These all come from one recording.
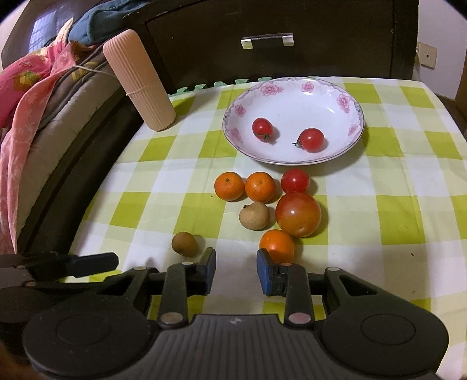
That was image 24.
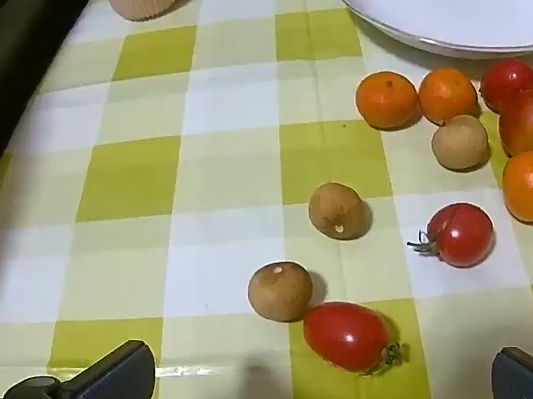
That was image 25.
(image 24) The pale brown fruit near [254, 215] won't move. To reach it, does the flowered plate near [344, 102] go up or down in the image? down
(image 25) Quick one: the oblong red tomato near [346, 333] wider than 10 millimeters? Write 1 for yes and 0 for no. 1
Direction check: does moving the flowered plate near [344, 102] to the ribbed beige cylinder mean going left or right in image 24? left
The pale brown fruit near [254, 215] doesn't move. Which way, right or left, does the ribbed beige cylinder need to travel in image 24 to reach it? right
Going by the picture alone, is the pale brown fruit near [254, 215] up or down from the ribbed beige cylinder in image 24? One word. down
